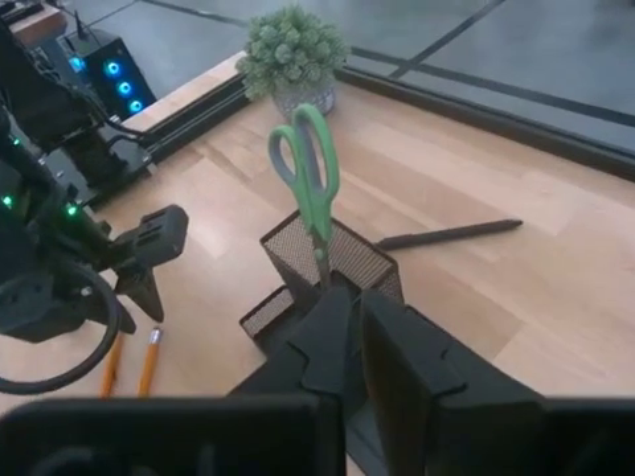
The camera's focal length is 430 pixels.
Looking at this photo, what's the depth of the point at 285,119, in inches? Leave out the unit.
26.1
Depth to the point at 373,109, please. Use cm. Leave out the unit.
62.1
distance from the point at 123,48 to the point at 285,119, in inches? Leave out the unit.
105.6
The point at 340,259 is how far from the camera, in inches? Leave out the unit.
13.1
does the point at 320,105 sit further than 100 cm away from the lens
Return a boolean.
False
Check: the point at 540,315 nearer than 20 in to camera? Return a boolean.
True
